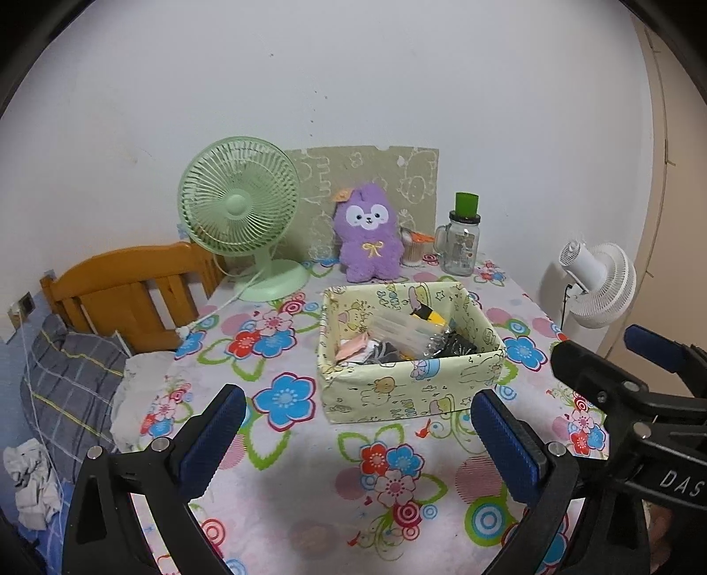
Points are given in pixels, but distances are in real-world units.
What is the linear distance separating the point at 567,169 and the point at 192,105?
1.070 m

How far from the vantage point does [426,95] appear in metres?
0.480

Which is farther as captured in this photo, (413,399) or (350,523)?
(413,399)

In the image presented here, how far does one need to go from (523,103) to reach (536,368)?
69.1cm

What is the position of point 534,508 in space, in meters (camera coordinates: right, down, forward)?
(0.044, 0.049, 0.043)

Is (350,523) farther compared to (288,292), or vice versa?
(288,292)

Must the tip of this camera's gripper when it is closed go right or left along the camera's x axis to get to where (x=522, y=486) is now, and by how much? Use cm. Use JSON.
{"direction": "right", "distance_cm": 5.2}

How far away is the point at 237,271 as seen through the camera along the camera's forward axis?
0.662 meters

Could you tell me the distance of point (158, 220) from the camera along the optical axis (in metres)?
0.571

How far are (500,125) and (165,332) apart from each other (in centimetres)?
118.2

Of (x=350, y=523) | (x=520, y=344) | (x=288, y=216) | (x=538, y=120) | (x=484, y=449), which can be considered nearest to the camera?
(x=350, y=523)

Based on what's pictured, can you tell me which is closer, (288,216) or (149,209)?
(288,216)

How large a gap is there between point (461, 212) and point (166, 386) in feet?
2.128

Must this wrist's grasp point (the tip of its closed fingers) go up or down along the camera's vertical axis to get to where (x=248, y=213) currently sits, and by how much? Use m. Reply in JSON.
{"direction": "up", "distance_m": 0.190}

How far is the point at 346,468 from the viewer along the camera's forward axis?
253 millimetres

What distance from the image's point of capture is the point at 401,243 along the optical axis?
60.0 cm

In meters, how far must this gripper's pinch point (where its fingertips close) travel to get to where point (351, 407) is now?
0.155

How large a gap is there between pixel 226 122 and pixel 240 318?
464mm

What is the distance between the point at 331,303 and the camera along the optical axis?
1.185 feet

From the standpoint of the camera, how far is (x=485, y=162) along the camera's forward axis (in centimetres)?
58.0

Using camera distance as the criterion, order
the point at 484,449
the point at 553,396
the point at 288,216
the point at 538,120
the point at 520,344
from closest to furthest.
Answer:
the point at 484,449 → the point at 553,396 → the point at 520,344 → the point at 288,216 → the point at 538,120

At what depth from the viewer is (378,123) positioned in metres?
0.520

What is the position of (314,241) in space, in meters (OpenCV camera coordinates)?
(-0.107, -0.172, 0.670)

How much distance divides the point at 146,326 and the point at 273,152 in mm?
740

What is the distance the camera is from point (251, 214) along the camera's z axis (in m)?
0.400

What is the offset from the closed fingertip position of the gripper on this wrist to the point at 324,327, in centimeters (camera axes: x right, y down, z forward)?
(-3.5, -1.5, 16.8)

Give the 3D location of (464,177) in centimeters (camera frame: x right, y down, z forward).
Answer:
(27.7, -34.1, 60.2)
